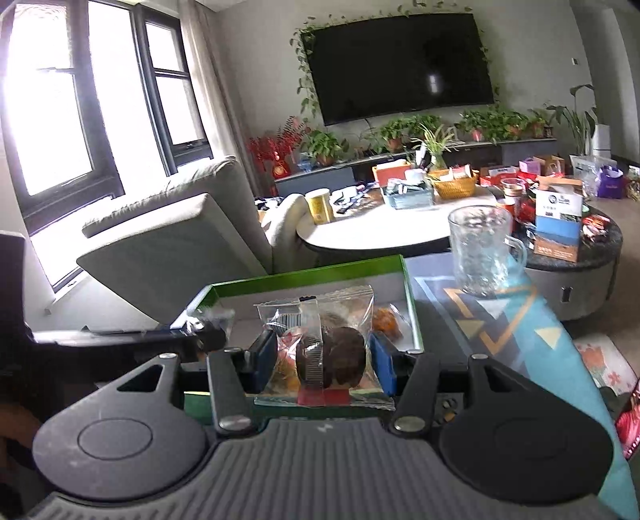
the point at 420,174 depth (from camera): 103.4cm
the point at 432,139 → the mug at 481,247 length: 104.6cm
viewer distance to the point at 385,47: 194.4cm
patterned teal tablecloth position in the image: 532,320
pixel of the orange snack: 385,322
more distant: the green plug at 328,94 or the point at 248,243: not in the image
